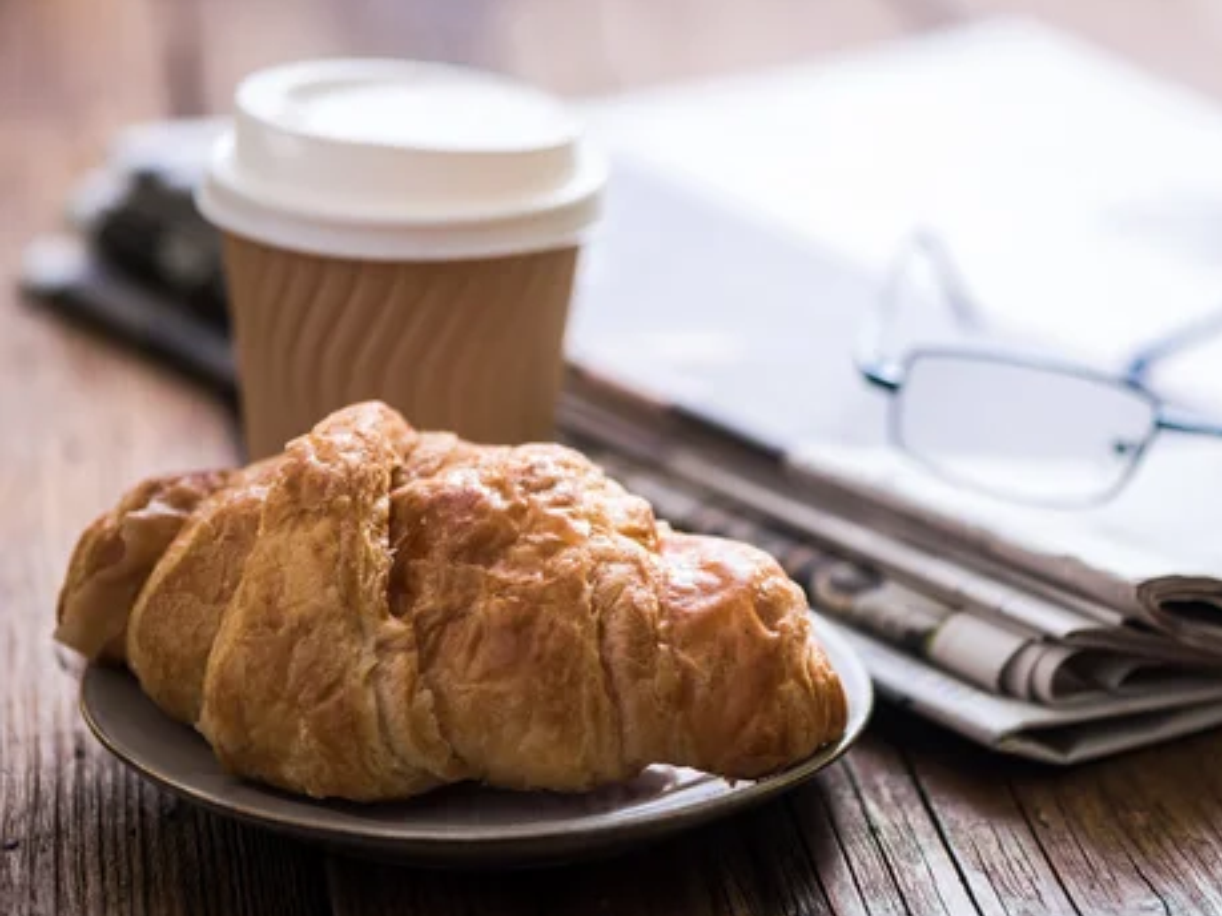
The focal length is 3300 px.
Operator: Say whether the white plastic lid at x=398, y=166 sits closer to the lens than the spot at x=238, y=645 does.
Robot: no
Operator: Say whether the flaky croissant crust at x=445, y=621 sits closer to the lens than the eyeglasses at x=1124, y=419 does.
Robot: yes
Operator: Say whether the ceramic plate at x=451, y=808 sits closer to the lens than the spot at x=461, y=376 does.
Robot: yes
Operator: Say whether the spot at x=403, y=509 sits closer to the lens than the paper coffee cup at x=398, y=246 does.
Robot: yes
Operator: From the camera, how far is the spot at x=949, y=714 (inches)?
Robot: 26 in
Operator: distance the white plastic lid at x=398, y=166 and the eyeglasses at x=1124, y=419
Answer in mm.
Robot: 192 mm
